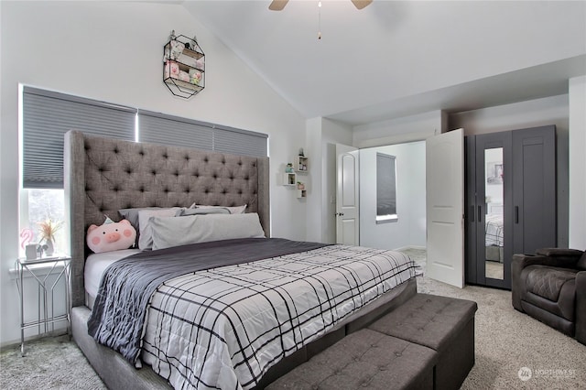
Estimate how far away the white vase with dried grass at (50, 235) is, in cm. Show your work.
Opposite edges: (51, 219), (43, 253)
True span ≈ 26.6 cm
Span in the image = √((51 - 43)² + (253 - 219)²) = 35 px
Focal length ≈ 300 px
Distance = focal length × true span / span in the image = 300 × 26.6 / 35 = 228.0 cm
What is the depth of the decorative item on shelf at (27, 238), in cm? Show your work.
Opposite edges: (23, 228), (23, 248)
True span ≈ 15.6 cm
Span in the image = 248 - 228 = 20 px
Distance = focal length × true span / span in the image = 300 × 15.6 / 20 = 234.0 cm
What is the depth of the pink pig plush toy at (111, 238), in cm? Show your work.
Opposite edges: (85, 240), (136, 232)
True span ≈ 40.4 cm
Span in the image = √((136 - 85)² + (240 - 232)²) = 52 px
Distance = focal length × true span / span in the image = 300 × 40.4 / 52 = 233.1 cm
